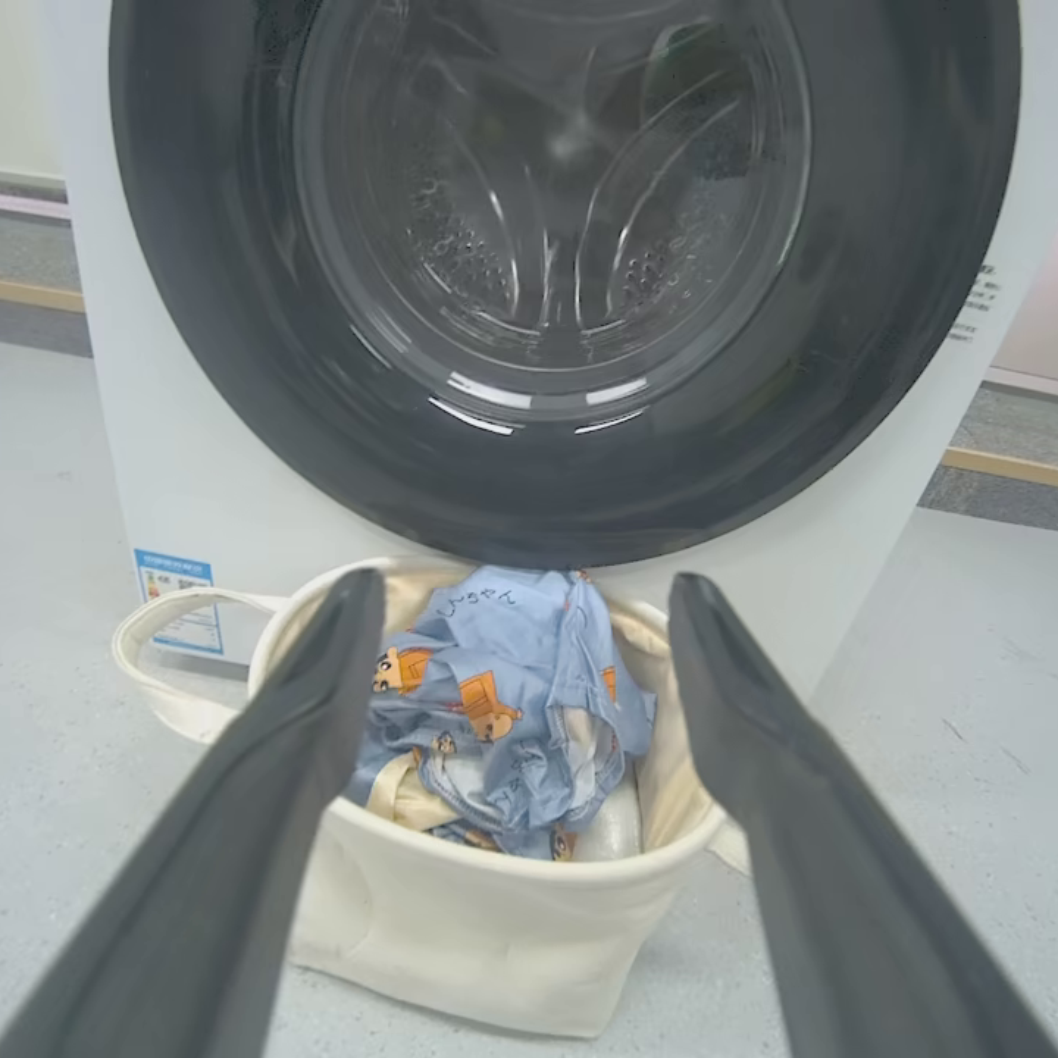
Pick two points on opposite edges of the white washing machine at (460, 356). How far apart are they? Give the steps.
True span ≈ 61.5 cm
Opposite edges: (94, 356), (992, 356)
Apparent span = 992 - 94 = 898 px
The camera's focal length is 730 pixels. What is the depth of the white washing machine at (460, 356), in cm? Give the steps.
Distance = focal length · true span / apparent span = 730 · 61.5 / 898 = 50.0 cm
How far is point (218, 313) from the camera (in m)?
0.456
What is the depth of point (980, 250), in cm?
39.3
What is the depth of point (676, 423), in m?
0.487
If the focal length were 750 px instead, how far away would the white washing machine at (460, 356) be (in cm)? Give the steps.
Distance = focal length · true span / apparent span = 750 · 61.5 / 898 = 51.4 cm
